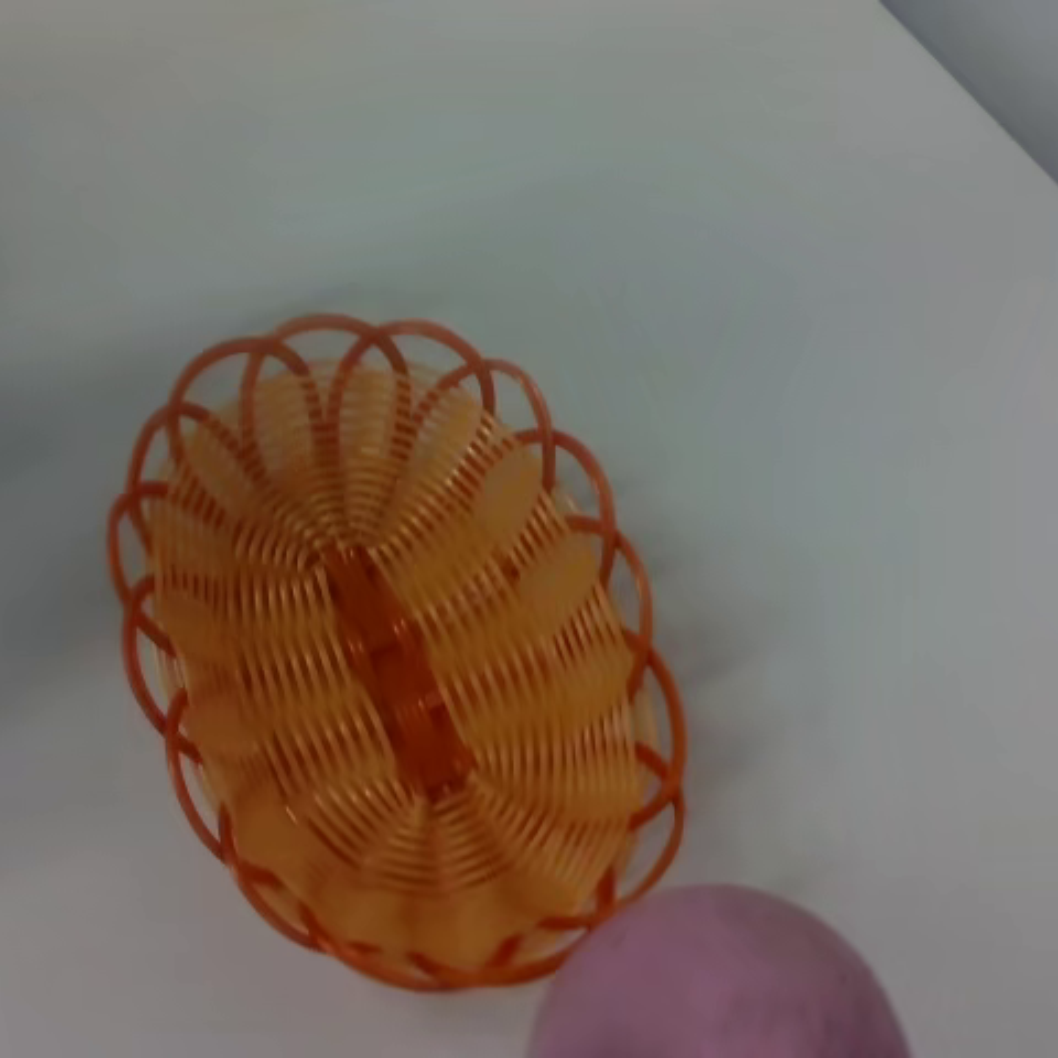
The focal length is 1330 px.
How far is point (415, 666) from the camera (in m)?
0.357
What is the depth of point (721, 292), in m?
0.424
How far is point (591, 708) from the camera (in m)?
0.331
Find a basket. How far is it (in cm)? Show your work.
Position in the image: (386, 671)
Edge pixels: (268, 336), (531, 977)
Size in the image = sqrt((531 - 268)^2 + (977 - 336)^2) = 693 px
Actual size ≈ 17.8 cm
Distance = focal length * actual size / size in the image = 1330 * 17.8 / 693 = 34.2 cm
